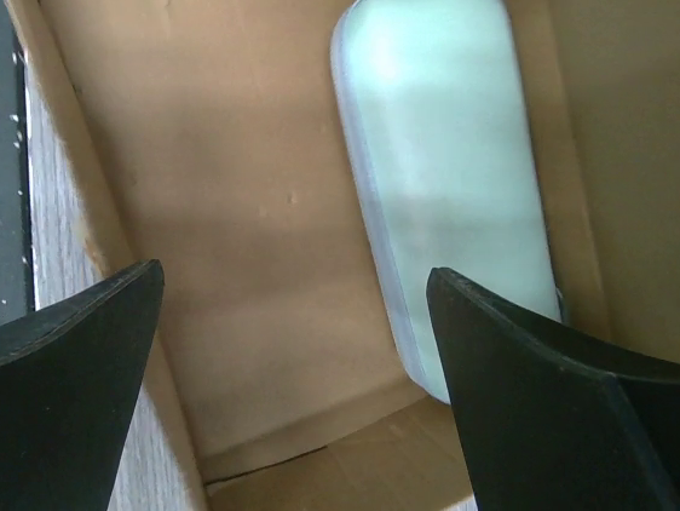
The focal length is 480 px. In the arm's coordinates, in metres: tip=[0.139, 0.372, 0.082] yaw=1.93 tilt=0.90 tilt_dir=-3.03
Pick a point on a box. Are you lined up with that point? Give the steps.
Box: at (176, 47)
Spot straight below the gripper: (250, 257)
Error right in the image ≈ -0.033 m
Error up in the image ≈ 0.088 m
Image right, in the arm's axes = (cos(yaw), sin(yaw)) = (cos(1.93), sin(1.93)) = (-0.352, 0.936)
Image up, in the arm's axes = (-sin(yaw), cos(yaw)) = (-0.936, -0.352)
Move = error right × image right + error up × image up = -0.033 × (-0.352, 0.936) + 0.088 × (-0.936, -0.352) = (-0.071, -0.062) m
Goal = tip + move = (0.139, 0.372) + (-0.071, -0.062) = (0.068, 0.310) m
Distance to move = √((-0.071)² + (-0.062)²) = 0.094 m
Lined up (within 0.02 m)? 0.094 ≥ 0.02, so no
